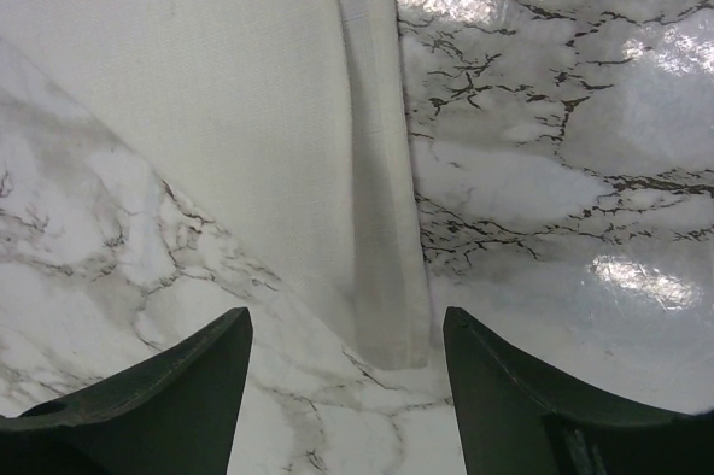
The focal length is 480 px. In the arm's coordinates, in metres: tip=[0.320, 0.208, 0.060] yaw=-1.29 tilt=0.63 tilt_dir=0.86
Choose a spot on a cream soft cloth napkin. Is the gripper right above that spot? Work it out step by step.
Cream soft cloth napkin: at (247, 76)
Spot straight below the gripper: (391, 270)
Offset right in the image ≈ -0.055 m
Offset up in the image ≈ 0.073 m
Image right, in the arm's axes = (cos(yaw), sin(yaw)) = (cos(-1.29), sin(-1.29)) = (0.277, -0.961)
Image up, in the arm's axes = (-sin(yaw), cos(yaw)) = (0.961, 0.277)
Move = offset right · image right + offset up · image up = -0.055 · (0.277, -0.961) + 0.073 · (0.961, 0.277) = (0.055, 0.073) m
Goal = tip + move = (0.320, 0.208) + (0.055, 0.073) = (0.375, 0.281) m
Length of the move = √(0.055² + 0.073²) = 0.091 m
Lined up (within 0.02 m)? 0.091 ≥ 0.02, so no
